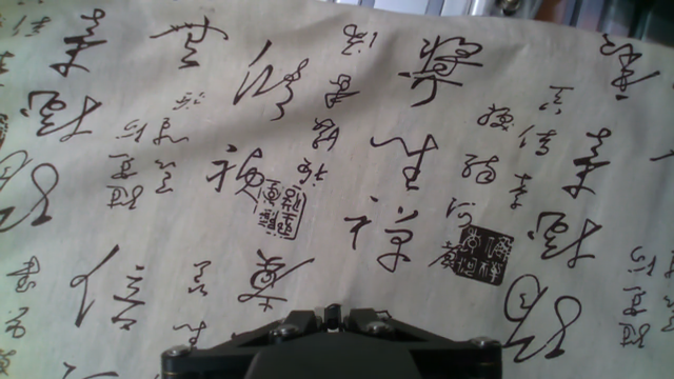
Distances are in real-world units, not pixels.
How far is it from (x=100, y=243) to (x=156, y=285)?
0.133ft

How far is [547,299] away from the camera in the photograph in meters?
0.281

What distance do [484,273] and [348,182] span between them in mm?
97

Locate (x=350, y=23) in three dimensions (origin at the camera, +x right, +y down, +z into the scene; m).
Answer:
(0.006, -0.094, 0.277)

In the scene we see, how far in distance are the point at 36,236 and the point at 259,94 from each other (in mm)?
153

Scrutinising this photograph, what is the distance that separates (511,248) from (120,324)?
0.232 m

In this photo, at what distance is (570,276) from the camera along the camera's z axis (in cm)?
28.1

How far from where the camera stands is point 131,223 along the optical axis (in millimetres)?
278

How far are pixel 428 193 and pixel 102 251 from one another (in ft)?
0.633

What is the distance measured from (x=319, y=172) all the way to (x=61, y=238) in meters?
0.154

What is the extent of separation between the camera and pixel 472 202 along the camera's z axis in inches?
11.09

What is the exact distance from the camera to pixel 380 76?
0.280 metres

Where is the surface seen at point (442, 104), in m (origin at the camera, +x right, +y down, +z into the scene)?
(0.061, -0.048, 0.282)

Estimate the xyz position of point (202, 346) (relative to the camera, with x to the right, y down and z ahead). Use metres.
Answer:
(-0.080, 0.094, 0.278)

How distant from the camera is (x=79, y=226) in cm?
27.7

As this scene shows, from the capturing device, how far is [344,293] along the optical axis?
0.919 feet

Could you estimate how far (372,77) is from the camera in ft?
0.918

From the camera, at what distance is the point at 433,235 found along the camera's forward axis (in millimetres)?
281
